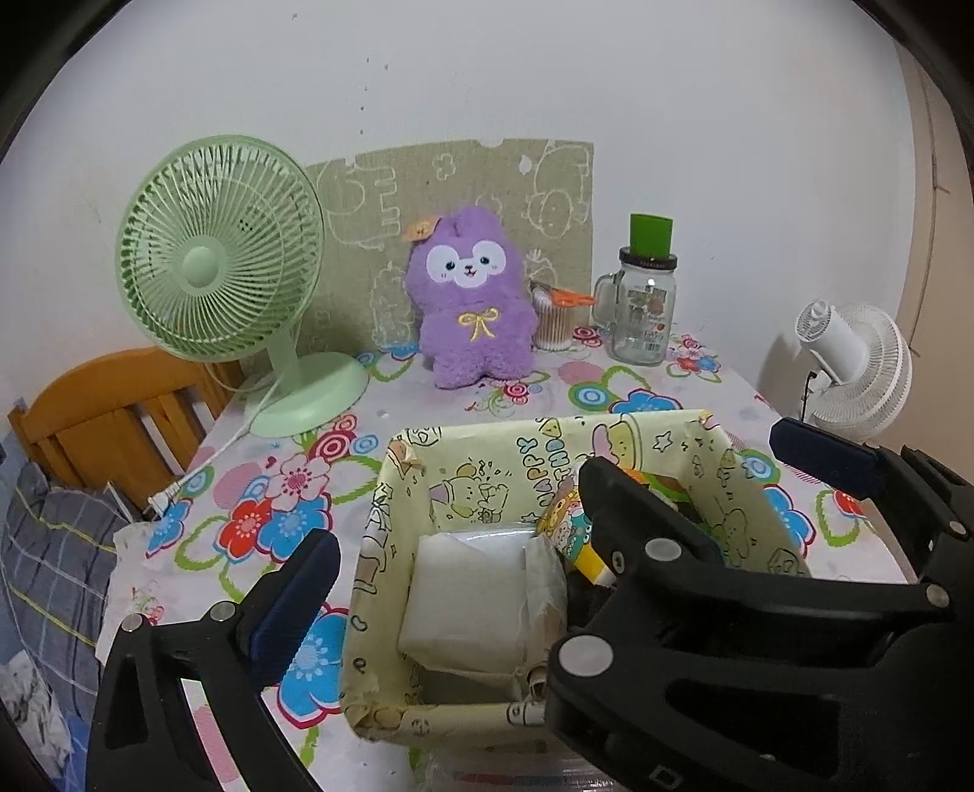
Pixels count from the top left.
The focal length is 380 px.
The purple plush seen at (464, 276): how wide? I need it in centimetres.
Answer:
12.2 cm.
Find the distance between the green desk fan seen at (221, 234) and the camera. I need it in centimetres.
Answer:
20.9 cm.
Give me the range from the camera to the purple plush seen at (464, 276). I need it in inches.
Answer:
15.2 in.
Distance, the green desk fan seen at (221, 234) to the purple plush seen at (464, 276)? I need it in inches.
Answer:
10.0 in.
